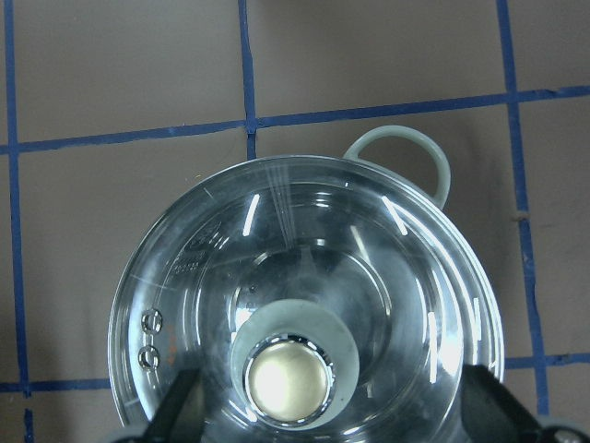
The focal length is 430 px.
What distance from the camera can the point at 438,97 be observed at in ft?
1.29

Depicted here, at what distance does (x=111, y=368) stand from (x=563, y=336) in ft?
1.21

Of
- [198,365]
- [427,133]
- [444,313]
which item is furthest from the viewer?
[427,133]

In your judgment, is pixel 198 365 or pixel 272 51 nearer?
pixel 198 365

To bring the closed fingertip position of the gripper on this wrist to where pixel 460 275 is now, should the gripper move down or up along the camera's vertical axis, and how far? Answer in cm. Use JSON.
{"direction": "up", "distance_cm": 2.4}

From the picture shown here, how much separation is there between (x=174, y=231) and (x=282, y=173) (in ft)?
0.26

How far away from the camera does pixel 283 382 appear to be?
7.98 inches

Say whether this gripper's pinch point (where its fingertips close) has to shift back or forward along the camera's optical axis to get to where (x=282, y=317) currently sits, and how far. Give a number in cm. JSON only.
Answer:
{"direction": "forward", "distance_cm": 6.2}

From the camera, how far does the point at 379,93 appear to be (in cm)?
39.9

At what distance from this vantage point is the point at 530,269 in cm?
38.1

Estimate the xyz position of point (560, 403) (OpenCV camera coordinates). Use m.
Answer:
(0.231, 0.160, 0.373)

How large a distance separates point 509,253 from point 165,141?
33.6 cm

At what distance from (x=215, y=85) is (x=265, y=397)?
0.31m

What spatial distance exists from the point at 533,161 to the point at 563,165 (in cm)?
2.7

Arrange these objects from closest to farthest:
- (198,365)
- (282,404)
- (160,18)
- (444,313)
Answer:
(282,404)
(444,313)
(198,365)
(160,18)

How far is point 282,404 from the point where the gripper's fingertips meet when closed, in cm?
5.5

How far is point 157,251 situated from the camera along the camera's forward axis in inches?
11.03

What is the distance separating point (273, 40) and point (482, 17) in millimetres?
195

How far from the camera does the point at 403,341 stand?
29.6cm

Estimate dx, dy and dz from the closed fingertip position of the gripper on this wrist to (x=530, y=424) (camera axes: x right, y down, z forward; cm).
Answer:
(4.9, -0.5, -5.0)

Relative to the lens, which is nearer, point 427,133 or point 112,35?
point 427,133

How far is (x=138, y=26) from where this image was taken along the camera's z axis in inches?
16.64

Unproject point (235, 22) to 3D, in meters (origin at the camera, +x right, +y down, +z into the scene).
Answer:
(-0.059, -0.192, 0.414)

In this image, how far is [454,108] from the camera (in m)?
0.39

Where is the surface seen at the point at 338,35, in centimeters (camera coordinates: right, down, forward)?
(3.9, -17.6, 40.5)

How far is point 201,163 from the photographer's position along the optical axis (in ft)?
1.35

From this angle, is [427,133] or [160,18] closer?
[427,133]
